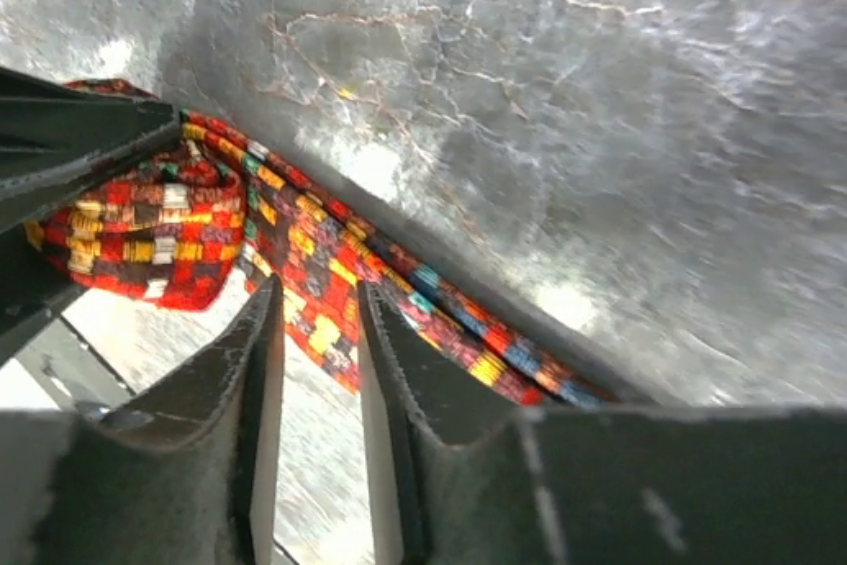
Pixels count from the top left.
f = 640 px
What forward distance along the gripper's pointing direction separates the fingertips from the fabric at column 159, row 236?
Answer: Around 29 millimeters
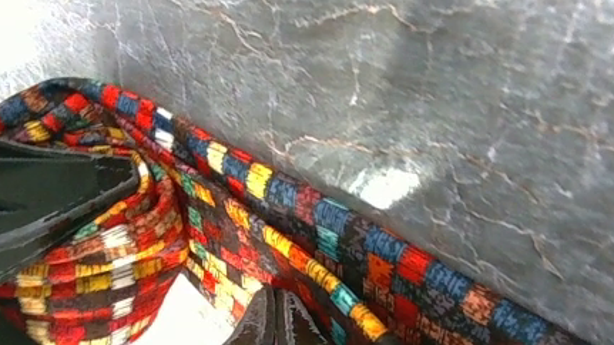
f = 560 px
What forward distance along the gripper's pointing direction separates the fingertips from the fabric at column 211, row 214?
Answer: Around 19 millimeters
